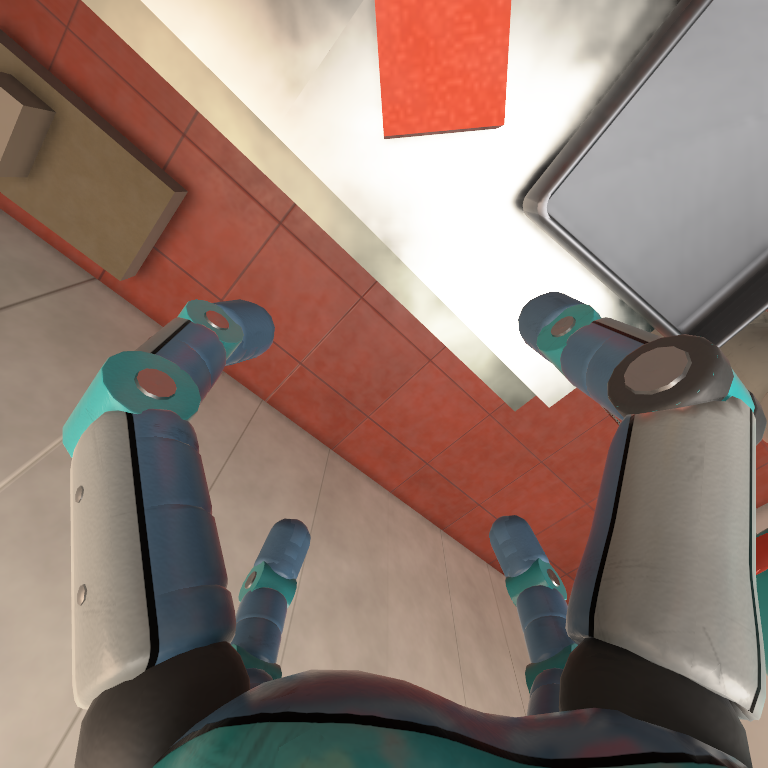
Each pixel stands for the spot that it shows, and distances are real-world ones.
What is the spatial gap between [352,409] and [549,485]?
82.0 centimetres

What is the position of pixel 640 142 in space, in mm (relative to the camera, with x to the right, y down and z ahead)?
(158, -148, 237)

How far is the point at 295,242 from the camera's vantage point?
3.570ft

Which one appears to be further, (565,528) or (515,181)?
(565,528)

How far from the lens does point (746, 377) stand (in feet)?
1.489

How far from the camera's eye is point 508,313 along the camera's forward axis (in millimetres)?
293

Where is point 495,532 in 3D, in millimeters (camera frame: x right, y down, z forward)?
(40, 53, 137)

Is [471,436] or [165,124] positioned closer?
[165,124]

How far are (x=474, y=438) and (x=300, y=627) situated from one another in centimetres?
81.3

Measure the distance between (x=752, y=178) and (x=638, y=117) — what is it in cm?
8.8

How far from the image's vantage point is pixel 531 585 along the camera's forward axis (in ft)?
0.397

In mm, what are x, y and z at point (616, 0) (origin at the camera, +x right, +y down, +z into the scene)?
(127, -210, 211)

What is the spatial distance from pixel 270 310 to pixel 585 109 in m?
1.059

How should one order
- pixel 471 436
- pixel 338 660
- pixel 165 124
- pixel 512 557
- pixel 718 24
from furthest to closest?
pixel 471 436 > pixel 165 124 > pixel 338 660 > pixel 718 24 > pixel 512 557

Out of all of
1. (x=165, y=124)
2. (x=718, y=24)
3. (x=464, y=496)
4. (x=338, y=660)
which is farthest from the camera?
(x=464, y=496)

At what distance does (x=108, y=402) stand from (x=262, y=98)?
9.97 inches

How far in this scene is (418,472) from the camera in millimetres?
1467

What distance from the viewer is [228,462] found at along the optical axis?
1.037 metres

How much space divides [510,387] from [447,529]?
1.384 m

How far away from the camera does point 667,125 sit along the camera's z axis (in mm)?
233

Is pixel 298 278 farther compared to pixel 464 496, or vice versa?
pixel 464 496

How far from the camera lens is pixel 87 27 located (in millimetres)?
879

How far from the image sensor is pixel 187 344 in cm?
7.3
